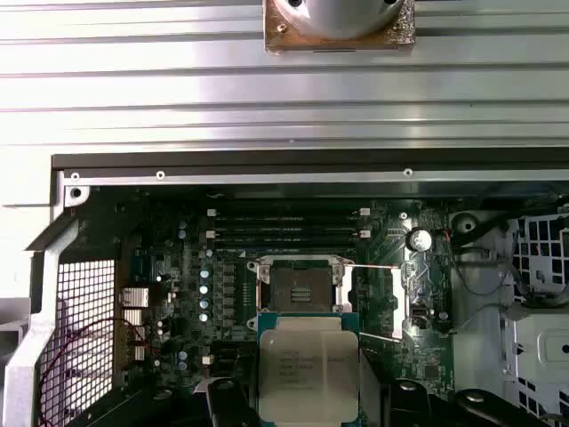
What's the length of the vector from the open socket near [301, 286] to the chip near [308, 373]? (in metres)
0.187 m
What's the length of the vector from the spot at pixel [524, 261] to the spot at pixel [20, 173]? (in metres)
0.398 m
What's the length of the vector from the spot at pixel [283, 54] to the spot at pixel [457, 358]? (in metres)
0.358 m
